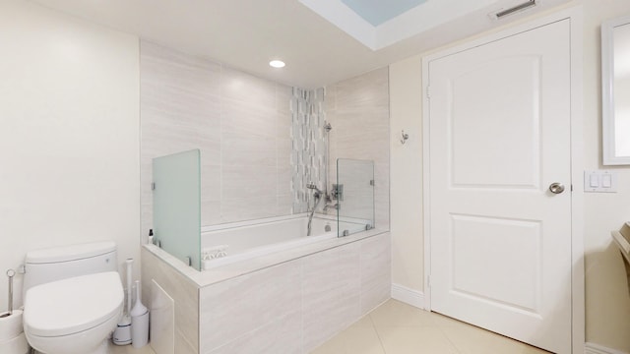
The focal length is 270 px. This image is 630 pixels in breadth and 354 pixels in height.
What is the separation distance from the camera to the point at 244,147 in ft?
8.56

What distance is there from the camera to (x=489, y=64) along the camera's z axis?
1.92m

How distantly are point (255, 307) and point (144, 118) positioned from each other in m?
1.60

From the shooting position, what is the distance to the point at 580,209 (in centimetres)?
159

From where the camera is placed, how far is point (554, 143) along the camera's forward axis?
5.49ft

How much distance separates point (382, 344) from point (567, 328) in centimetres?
111

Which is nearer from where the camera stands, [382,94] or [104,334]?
[104,334]

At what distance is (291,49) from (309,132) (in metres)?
1.12

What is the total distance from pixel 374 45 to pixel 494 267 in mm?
1919

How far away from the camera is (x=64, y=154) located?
1721mm

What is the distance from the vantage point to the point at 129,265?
1.85 meters

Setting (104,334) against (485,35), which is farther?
(485,35)

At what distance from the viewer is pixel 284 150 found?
2961mm

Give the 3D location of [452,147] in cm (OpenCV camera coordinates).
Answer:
(107, -23, 210)

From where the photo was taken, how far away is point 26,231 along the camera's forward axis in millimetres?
1604

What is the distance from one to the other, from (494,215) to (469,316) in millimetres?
783

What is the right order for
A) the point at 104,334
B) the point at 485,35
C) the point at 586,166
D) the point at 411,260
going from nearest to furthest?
1. the point at 104,334
2. the point at 586,166
3. the point at 485,35
4. the point at 411,260

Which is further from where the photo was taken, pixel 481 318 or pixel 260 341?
pixel 481 318

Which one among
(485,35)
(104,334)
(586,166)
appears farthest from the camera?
(485,35)

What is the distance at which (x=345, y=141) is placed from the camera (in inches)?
113

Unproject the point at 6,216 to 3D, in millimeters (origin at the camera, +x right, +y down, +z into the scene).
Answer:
(-1768, 228, 1549)

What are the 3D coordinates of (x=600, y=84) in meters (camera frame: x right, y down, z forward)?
(1.60, -0.52, 1.51)

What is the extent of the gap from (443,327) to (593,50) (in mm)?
1994
